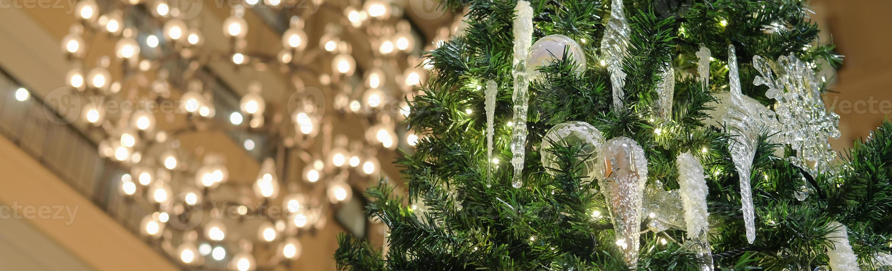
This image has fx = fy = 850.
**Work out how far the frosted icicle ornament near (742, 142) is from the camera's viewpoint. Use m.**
around 0.975 m

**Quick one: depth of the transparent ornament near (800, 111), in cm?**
around 115.2 cm

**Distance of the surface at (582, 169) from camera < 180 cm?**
yep

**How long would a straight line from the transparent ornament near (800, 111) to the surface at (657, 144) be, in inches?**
around 10.5 in

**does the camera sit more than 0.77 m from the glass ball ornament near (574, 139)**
yep

